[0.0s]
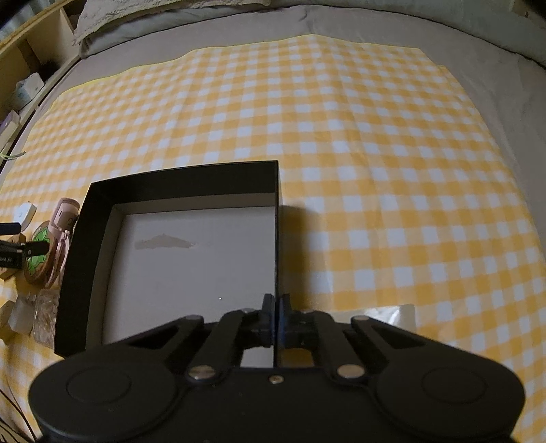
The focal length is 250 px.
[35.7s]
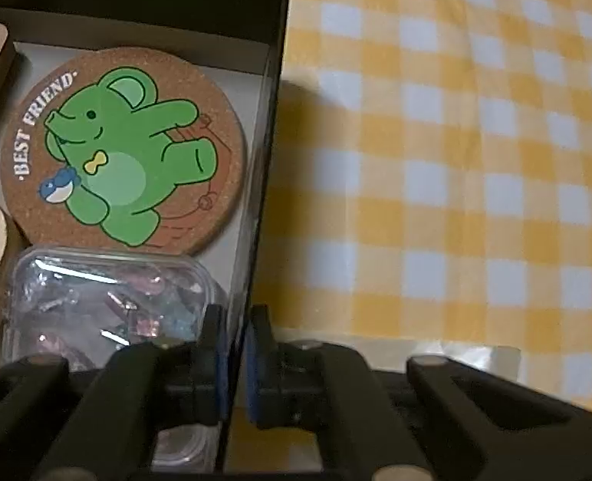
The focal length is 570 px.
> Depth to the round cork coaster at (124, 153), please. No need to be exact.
Looks like 0.22 m.
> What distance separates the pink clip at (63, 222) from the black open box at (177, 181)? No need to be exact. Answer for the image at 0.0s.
roughly 0.17 m
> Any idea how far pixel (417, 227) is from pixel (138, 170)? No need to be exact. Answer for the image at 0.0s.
Looks like 0.33 m.
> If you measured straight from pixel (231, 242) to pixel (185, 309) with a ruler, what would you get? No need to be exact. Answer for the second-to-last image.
0.07 m
